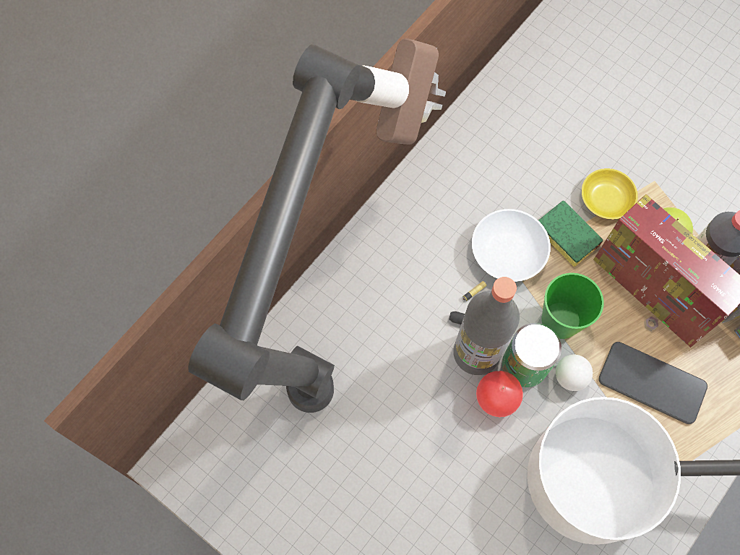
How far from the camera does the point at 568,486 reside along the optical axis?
1399mm

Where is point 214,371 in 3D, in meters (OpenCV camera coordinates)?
(-0.152, 0.092, 0.897)

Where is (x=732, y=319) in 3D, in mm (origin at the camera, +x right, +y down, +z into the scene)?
(587, 67, 1493)

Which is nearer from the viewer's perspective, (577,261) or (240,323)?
(240,323)

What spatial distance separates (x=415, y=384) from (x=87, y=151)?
4.670 feet

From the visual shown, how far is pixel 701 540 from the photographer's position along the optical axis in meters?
2.148

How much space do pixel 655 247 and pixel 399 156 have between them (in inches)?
22.12

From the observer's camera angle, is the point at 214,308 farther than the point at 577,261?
No

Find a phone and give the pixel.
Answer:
(653, 382)

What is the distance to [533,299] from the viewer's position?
1510 millimetres

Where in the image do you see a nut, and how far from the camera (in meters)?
(653, 321), 1.493 meters

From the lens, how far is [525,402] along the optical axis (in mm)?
1449

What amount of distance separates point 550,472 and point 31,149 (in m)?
1.734

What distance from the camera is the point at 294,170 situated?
1001 mm

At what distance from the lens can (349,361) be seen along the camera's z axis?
1469mm

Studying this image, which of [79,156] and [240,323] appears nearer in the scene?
[240,323]

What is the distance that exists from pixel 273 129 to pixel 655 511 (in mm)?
1550

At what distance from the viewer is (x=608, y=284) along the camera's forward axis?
1520 mm

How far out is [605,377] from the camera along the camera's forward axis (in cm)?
145.6
